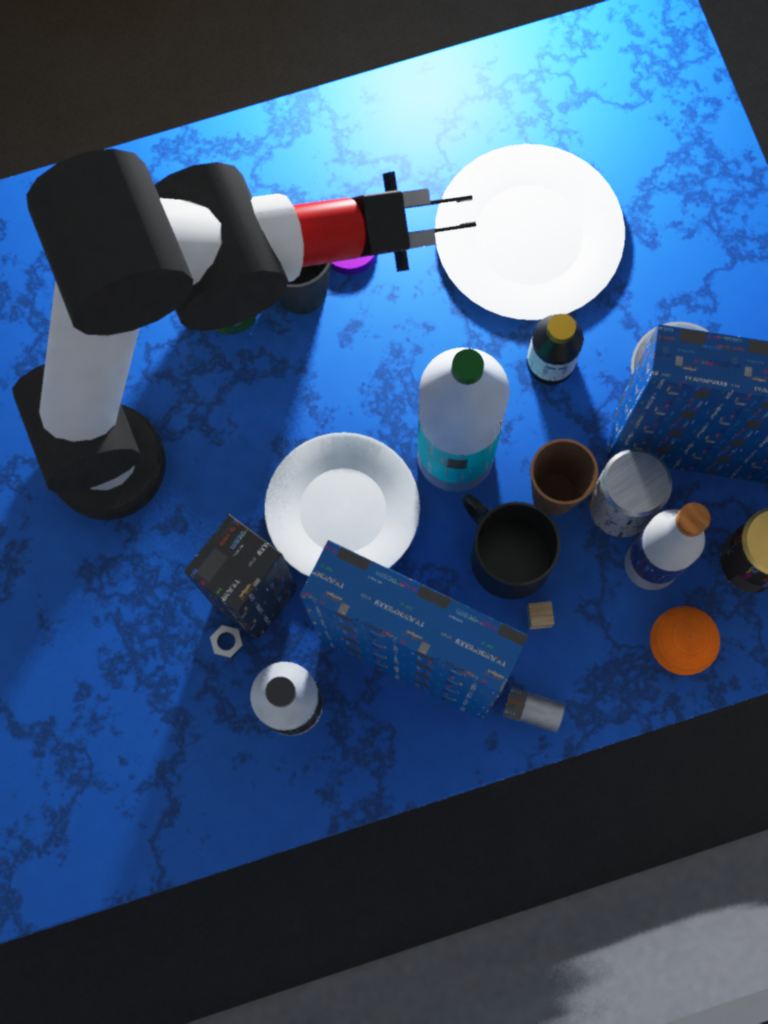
Q1. How wide is the nut at (217, 638), for grasping purposes? I need it in feet.
A1. 0.1 feet

Q2. Can you estimate how far the mug at (512, 547) is from the bottle at (554, 349)? I need it in feet.
A2. 0.7 feet

